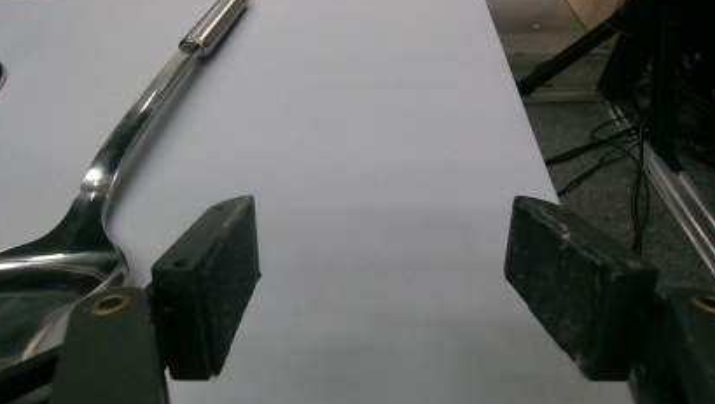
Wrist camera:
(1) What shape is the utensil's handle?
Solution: Long and curved
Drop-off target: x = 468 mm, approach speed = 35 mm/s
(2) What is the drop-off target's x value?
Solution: 468 mm
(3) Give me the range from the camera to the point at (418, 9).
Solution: 10.7 inches
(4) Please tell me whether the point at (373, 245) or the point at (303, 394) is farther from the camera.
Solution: The point at (373, 245)
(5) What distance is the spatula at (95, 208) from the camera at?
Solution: 6.6 inches
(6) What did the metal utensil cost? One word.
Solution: Unknown
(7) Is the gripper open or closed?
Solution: It is open
